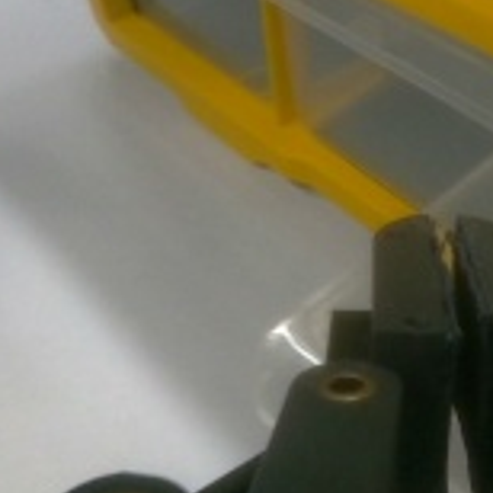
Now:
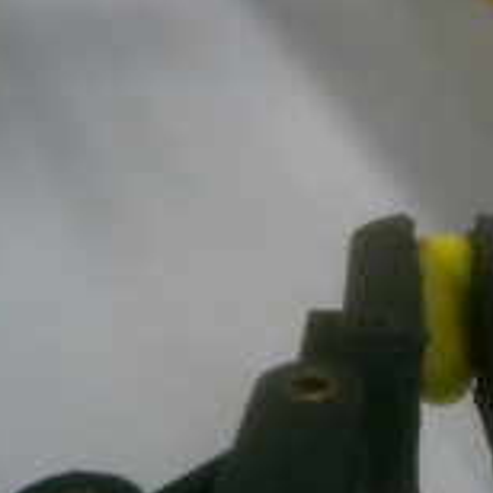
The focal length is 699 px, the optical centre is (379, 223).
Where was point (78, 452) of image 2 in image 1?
out of view
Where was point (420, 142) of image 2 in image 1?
[133, 271]
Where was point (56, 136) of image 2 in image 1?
out of view
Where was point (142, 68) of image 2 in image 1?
out of view
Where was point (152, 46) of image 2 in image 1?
out of view
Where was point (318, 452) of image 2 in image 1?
on the gripper
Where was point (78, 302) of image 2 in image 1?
out of view
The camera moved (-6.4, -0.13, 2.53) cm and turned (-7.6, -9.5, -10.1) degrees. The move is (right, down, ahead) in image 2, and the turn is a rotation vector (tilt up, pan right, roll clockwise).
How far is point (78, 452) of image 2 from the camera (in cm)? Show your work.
In image 1: out of view, so can't triangulate
Depth by eye ≈ 19.5 cm
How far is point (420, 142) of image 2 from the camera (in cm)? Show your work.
In image 1: (133, 271)
Lens distortion: small
Corrected for the turn = (133, 271) rotated by (7.6, 9.5, 10.1) degrees = (260, 146)
Disparity in x = 260 − 420 = -160 px
Pixels from centre = 260 − 379 = -119 px
Depth = (focal length × move right − pixels from centre × move ahead) / disparity = (699 × (-6.4) − (-119) × 2.53) / (-160) = (-4473.6 − (-301.07)) / (-160) = -4172.53 / (-160) = 26.1 cm
